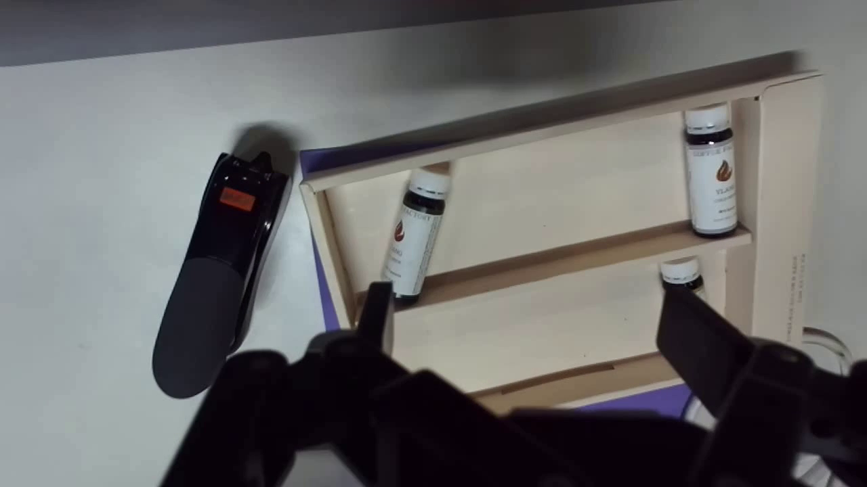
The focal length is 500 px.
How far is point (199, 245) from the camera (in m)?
0.23
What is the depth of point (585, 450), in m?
0.09
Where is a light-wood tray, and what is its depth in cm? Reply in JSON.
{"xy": [562, 196], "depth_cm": 30.2}
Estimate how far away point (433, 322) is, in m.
0.32
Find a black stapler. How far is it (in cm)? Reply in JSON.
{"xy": [217, 277], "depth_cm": 23.5}
